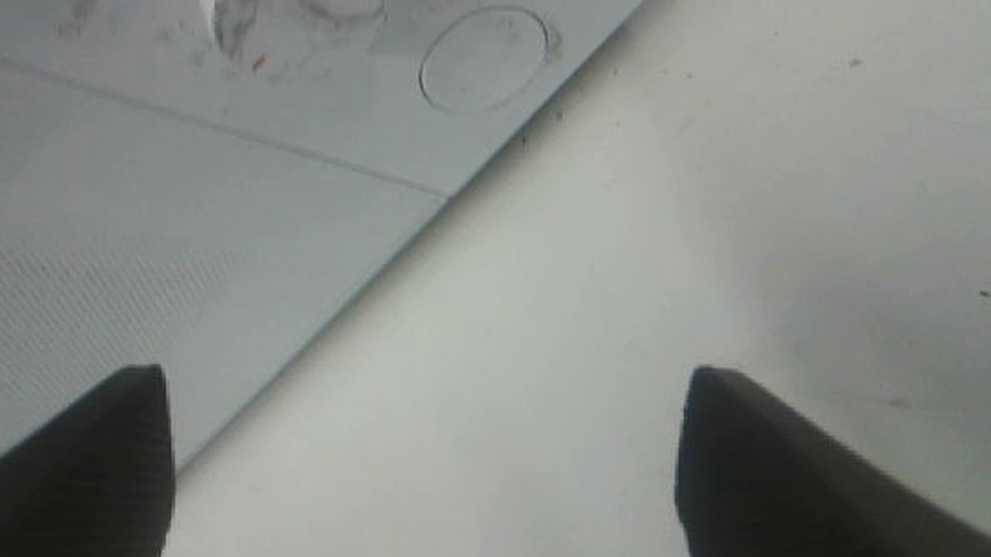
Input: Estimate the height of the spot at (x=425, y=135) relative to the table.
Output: 1.7 in
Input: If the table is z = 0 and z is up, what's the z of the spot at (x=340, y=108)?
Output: 2.9 in
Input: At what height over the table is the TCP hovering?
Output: 4.5 in
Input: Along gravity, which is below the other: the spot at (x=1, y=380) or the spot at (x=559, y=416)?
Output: the spot at (x=559, y=416)
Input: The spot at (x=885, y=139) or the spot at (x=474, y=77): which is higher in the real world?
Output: the spot at (x=474, y=77)
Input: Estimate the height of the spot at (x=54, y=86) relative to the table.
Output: 5.4 in
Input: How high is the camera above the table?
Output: 7.9 in
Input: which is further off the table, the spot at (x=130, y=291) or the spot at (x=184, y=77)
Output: the spot at (x=184, y=77)
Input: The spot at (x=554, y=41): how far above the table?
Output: 1.3 in
